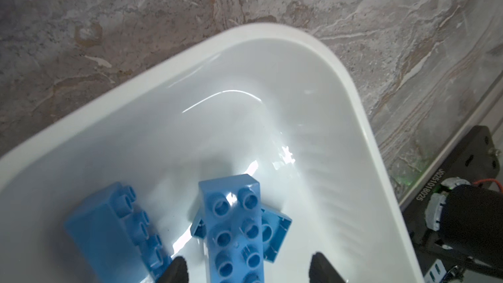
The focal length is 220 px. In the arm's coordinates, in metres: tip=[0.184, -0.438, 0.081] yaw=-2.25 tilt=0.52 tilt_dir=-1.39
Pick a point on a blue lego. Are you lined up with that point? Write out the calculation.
Blue lego: at (231, 203)
Spot straight below the gripper: (227, 237)
Error right in the picture ≈ 0.003 m
Error up in the picture ≈ 0.018 m
Picture right, in the arm's axes = (cos(yaw), sin(yaw)) = (cos(-2.25), sin(-2.25)) = (-0.628, -0.778)
Picture up, in the arm's axes = (-sin(yaw), cos(yaw)) = (0.778, -0.628)
Move = error right * picture right + error up * picture up = 0.003 * (-0.628, -0.778) + 0.018 * (0.778, -0.628) = (0.012, -0.014) m
New position = tip + move = (0.184, -0.438) + (0.012, -0.014) = (0.196, -0.452) m
Distance to move = sqrt(0.012^2 + (-0.014)^2) = 0.018 m
Lined up (within 0.02 m)? 0.018 < 0.02, so yes
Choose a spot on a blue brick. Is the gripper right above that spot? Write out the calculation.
Blue brick: at (278, 221)
Spot straight below the gripper: (227, 237)
Error right in the picture ≈ 0.044 m
Error up in the picture ≈ -0.008 m, after correcting for the viewing angle (in raw pixels, the point is above the landing spot)
Picture right, in the arm's axes = (cos(yaw), sin(yaw)) = (cos(-2.25), sin(-2.25)) = (-0.628, -0.778)
Picture up, in the arm's axes = (-sin(yaw), cos(yaw)) = (0.778, -0.628)
Move = error right * picture right + error up * picture up = 0.044 * (-0.628, -0.778) + (-0.008) * (0.778, -0.628) = (-0.034, -0.029) m
New position = tip + move = (0.184, -0.438) + (-0.034, -0.029) = (0.150, -0.467) m
Distance to move = sqrt((-0.034)^2 + (-0.029)^2) = 0.045 m
Lined up (within 0.02 m)? 0.045 >= 0.02, so no
